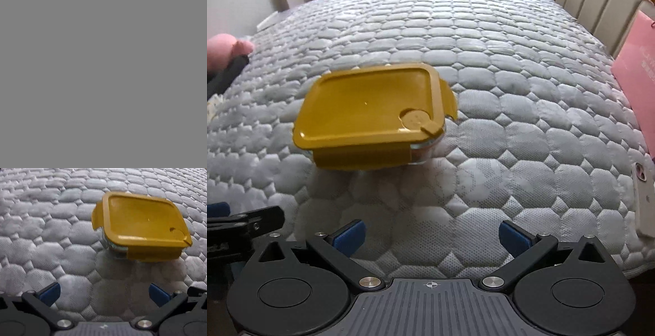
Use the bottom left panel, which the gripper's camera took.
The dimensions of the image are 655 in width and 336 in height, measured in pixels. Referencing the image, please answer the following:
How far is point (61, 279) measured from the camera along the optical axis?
25.5 centimetres

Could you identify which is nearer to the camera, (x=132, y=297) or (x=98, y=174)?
(x=132, y=297)

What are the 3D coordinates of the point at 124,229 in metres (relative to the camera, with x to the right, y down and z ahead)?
(0.038, -0.040, 0.243)

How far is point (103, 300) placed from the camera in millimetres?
244

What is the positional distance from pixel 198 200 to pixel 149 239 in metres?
0.45

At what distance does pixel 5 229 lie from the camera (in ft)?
0.99

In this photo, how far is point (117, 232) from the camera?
0.775 ft

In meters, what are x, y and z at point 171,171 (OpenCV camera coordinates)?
(0.360, -0.427, 0.571)

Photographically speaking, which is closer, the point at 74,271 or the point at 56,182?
the point at 74,271

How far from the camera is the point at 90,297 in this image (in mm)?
245

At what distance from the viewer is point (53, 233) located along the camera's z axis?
30.9 cm

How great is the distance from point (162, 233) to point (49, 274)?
0.776ft

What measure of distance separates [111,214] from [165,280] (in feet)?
0.58

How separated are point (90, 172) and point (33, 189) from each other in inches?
8.69

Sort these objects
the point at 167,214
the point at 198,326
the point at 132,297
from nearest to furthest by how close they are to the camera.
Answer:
1. the point at 198,326
2. the point at 132,297
3. the point at 167,214

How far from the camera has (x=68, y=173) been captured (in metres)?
0.46

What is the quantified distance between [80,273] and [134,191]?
0.32m

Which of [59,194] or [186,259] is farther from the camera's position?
[59,194]

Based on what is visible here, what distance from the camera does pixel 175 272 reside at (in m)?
0.28

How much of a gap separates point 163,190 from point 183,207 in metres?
0.10

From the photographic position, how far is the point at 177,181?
51.7 centimetres

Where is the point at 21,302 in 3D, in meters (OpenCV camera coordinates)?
(-0.056, 0.034, 0.078)

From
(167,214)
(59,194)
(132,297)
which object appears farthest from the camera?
(59,194)
